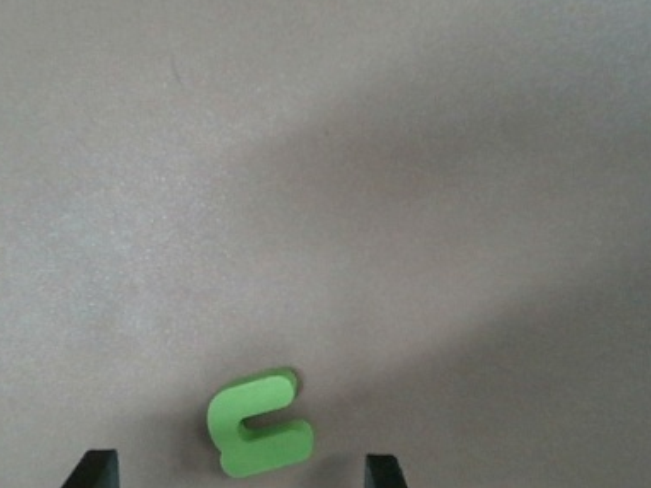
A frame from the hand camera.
Between the spot at (423,57) and the spot at (595,331), how far is it, in meters? A rough figure will do. Reply in plain English.
Somewhere around 0.08 metres.

Checking: how far is the spot at (367,135) from the spot at (553,430), in meters? A rough figure will do. Reply in plain English.
That's roughly 0.09 metres.

Give me the depth of the spot at (367,135). Measure in meters. A rough figure will do. Reply in plain English.
The depth is 0.17 metres.

